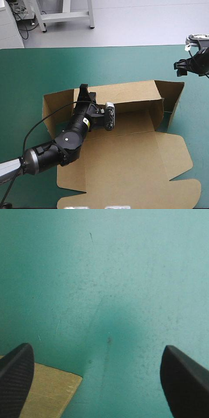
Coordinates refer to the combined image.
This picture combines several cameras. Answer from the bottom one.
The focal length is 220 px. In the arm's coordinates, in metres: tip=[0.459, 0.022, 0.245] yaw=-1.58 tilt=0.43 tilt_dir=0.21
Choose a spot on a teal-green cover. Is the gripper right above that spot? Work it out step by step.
Teal-green cover: at (130, 273)
Going straight down, the gripper lands at: (107, 334)
Gap right in the image ≈ 0.029 m
Gap up in the image ≈ 0.081 m
Image right, in the arm's axes = (cos(yaw), sin(yaw)) = (cos(-1.58), sin(-1.58)) = (-0.009, -1.000)
Image up, in the arm's axes = (-sin(yaw), cos(yaw)) = (1.000, -0.009)
Move = gap right · image right + gap up · image up = 0.029 · (-0.009, -1.000) + 0.081 · (1.000, -0.009) = (0.081, -0.030) m
New position = tip + move = (0.459, 0.022) + (0.081, -0.030) = (0.540, -0.008) m
Length of the move = √(0.081² + (-0.030)²) = 0.086 m
Lined up (within 0.02 m)? 0.086 ≥ 0.02, so no
